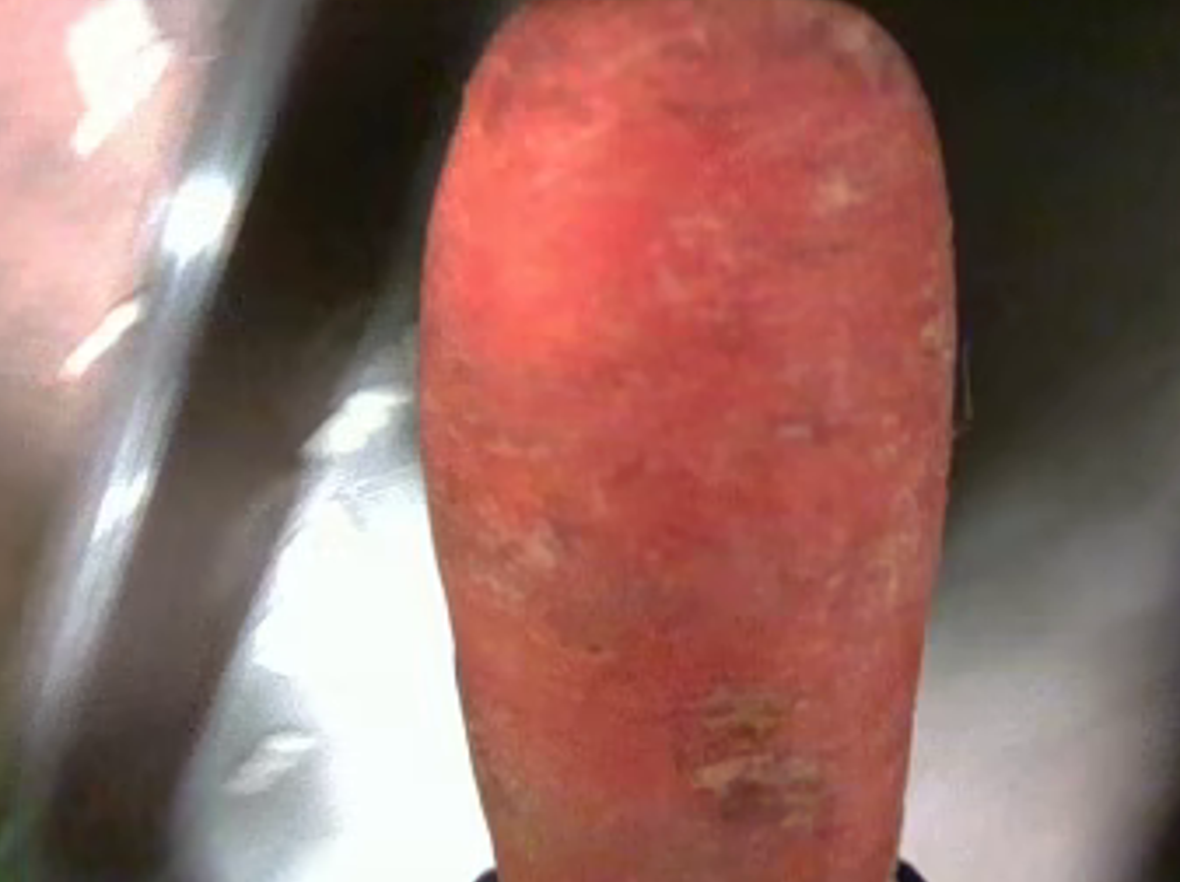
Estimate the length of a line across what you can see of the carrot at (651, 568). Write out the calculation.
Physical size ≈ 2.9 cm
Opposite edges: (442, 568), (933, 568)
Size in the image = 933 - 442 = 491 px
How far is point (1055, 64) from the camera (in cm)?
8.9
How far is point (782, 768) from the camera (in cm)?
6.7
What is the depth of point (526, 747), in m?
0.069
